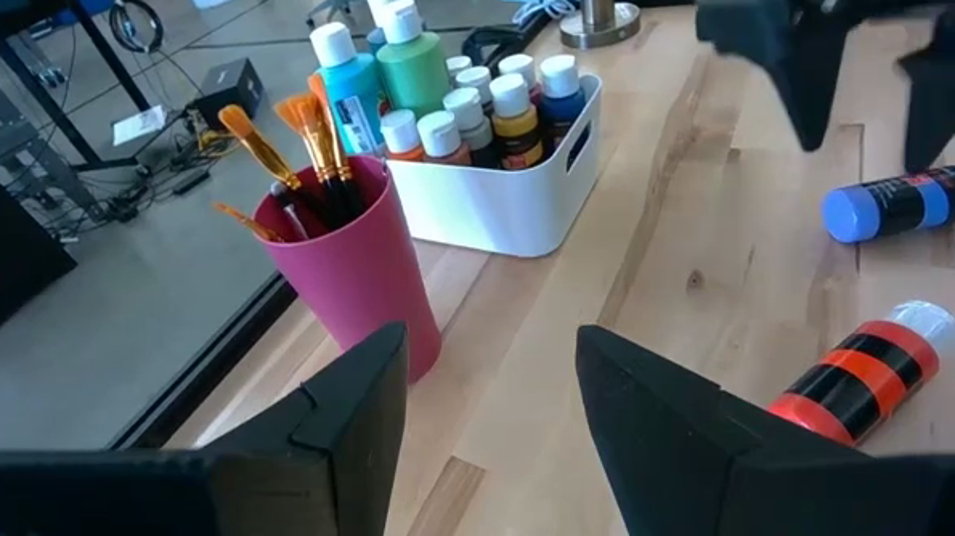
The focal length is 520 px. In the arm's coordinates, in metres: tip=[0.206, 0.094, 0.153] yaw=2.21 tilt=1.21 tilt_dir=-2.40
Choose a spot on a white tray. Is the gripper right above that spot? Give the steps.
White tray: pixel (525, 193)
Going straight down, the gripper lands: below the image
Error right in the image ~ 0.011 m
Error up in the image ~ 0.184 m
Image right, in the arm's axes = (cos(yaw), sin(yaw)) = (cos(2.21), sin(2.21)) = (-0.597, 0.803)
Image up, in the arm's axes = (-sin(yaw), cos(yaw)) = (-0.803, -0.597)
Move = error right * image right + error up * image up = 0.011 * (-0.597, 0.803) + 0.184 * (-0.803, -0.597) = (-0.154, -0.101) m
Goal = tip + move = (0.206, 0.094) + (-0.154, -0.101) = (0.052, -0.007) m
Distance to move = sqrt((-0.154)**2 + (-0.101)**2) = 0.184 m
Lined up (within 0.02 m)? 0.184 >= 0.02, so no
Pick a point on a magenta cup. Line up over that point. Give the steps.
Magenta cup: pixel (349, 257)
Going straight down, the gripper lands: below the image
Error right in the image ~ -0.077 m
Error up in the image ~ 0.117 m
Image right, in the arm's axes = (cos(yaw), sin(yaw)) = (cos(2.21), sin(2.21)) = (-0.597, 0.803)
Image up, in the arm's axes = (-sin(yaw), cos(yaw)) = (-0.803, -0.597)
Move = error right * image right + error up * image up = -0.077 * (-0.597, 0.803) + 0.117 * (-0.803, -0.597) = (-0.048, -0.132) m
Goal = tip + move = (0.206, 0.094) + (-0.048, -0.132) = (0.158, -0.038) m
Distance to move = sqrt((-0.048)**2 + (-0.132)**2) = 0.140 m
Lined up to begin with (within 0.02 m)? 0.140 >= 0.02, so no
